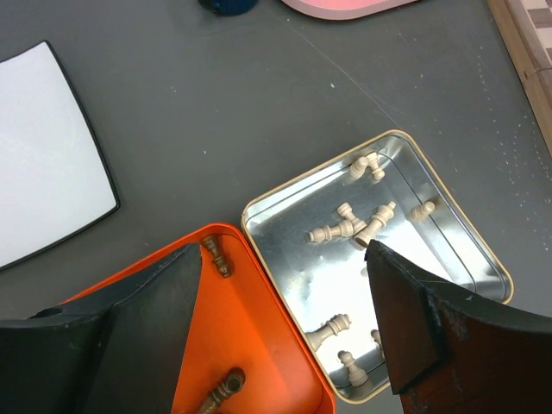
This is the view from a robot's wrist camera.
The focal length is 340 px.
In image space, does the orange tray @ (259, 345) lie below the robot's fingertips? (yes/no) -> yes
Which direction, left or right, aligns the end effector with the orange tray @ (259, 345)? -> left
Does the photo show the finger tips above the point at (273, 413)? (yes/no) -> yes
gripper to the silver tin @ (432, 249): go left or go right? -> right
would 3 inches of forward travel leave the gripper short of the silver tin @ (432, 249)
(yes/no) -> yes
